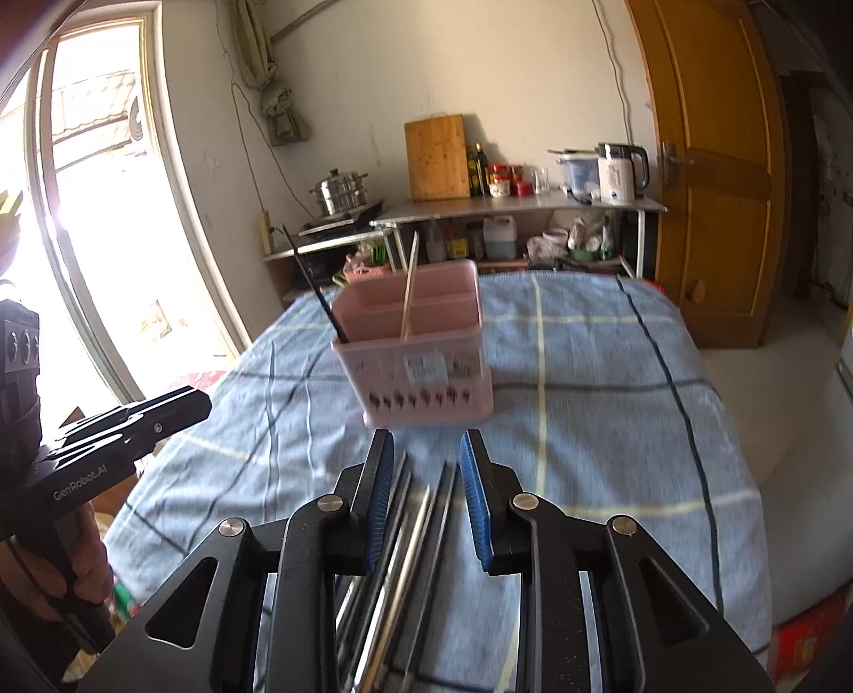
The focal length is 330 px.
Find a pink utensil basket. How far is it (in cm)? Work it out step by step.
Pixel: (425, 378)
Endpoints: (338, 358), (481, 339)
Apparent span = sqrt((481 - 338)^2 + (358 - 339)^2) = 144 px
Real span ≈ 13.9 cm
Distance = focal length * real span / apparent span = 330 * 13.9 / 144 = 31.9 cm
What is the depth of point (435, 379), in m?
0.32
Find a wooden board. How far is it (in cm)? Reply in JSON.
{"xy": [433, 140], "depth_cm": 136.0}
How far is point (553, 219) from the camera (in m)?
1.47
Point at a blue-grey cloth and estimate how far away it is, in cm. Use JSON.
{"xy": [608, 419], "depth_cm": 29.3}
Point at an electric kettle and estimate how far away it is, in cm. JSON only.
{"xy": [620, 186], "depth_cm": 91.4}
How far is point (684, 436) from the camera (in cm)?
24.4
